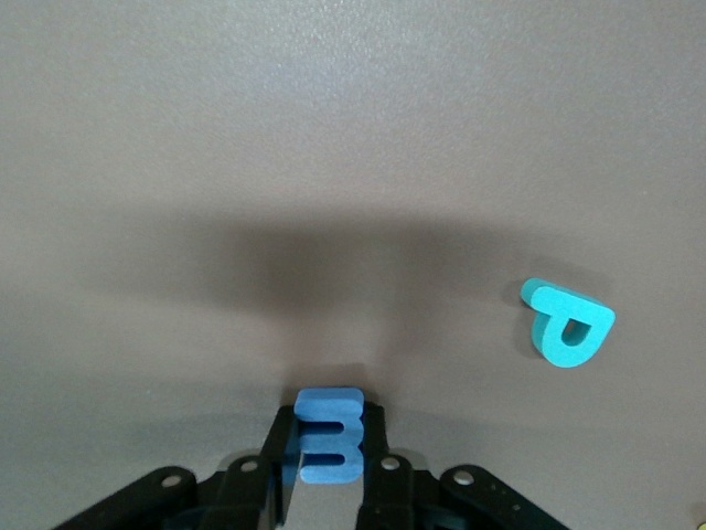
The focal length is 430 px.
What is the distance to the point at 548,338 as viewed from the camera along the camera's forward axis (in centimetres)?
14.4

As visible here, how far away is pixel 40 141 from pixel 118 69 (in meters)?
0.032

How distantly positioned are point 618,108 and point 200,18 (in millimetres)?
126

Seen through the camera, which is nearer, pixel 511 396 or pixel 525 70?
pixel 525 70

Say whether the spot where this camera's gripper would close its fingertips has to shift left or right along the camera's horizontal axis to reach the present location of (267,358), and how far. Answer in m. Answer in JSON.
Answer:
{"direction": "left", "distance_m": 0.021}

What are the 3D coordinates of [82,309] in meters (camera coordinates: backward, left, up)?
(-0.141, 0.091, -0.013)

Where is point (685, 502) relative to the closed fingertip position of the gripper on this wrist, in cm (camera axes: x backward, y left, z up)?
(-1.3, -14.8, -3.5)

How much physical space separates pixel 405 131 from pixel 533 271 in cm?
6.3

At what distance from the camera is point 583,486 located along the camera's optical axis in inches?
6.80

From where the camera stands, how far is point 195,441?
0.158 m

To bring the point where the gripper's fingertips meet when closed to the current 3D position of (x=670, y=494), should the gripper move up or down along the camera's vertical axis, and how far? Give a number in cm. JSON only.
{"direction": "down", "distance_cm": 3.1}

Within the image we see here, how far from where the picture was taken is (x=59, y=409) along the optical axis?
151mm

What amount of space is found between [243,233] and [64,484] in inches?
4.79

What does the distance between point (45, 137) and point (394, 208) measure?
0.347ft

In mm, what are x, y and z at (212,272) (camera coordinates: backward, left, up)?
(-139, 47, -1)

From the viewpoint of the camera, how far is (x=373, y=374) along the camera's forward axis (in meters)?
0.153

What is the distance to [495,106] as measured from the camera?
0.128 meters

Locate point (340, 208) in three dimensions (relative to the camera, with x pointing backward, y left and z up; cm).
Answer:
(-13.5, 0.5, 1.9)

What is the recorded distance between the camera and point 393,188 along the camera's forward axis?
0.439 feet

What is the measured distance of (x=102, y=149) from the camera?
12.6cm

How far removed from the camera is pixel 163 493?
104 mm

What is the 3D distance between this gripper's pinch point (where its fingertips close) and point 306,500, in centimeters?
3.1

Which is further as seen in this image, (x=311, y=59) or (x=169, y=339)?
(x=169, y=339)

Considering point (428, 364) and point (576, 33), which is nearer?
point (576, 33)

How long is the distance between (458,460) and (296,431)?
6.6 centimetres
